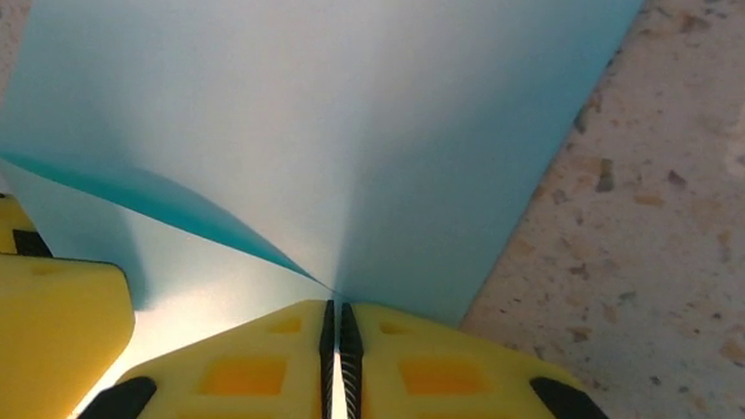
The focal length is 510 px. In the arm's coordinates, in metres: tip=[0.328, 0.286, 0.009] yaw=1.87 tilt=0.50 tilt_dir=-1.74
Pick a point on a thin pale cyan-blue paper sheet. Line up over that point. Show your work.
Thin pale cyan-blue paper sheet: pixel (318, 44)
Where the gripper would land: (340, 325)
Error right in the image ≈ -0.003 m
Error up in the image ≈ 0.051 m
Image right, in the arm's axes = (cos(yaw), sin(yaw)) = (cos(1.87), sin(1.87)) = (-0.295, 0.956)
Image up, in the arm's axes = (-sin(yaw), cos(yaw)) = (-0.956, -0.295)
Move = error right · image right + error up · image up = -0.003 · (-0.295, 0.956) + 0.051 · (-0.956, -0.295) = (-0.048, -0.018) m
Goal = tip + move = (0.328, 0.286) + (-0.048, -0.018) = (0.280, 0.268) m
Length of the move = √((-0.048)² + (-0.018)²) = 0.051 m
Already lined up (within 0.02 m)? 0.051 ≥ 0.02, so no
